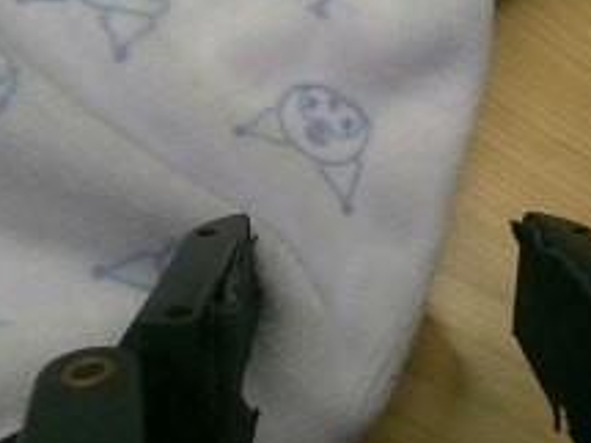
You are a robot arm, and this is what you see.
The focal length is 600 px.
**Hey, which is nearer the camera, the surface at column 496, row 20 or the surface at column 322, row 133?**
the surface at column 322, row 133

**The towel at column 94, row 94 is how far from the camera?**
116 mm

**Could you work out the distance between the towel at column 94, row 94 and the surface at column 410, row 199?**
63 mm

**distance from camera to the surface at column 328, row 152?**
117 mm

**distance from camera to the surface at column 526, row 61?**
150 mm

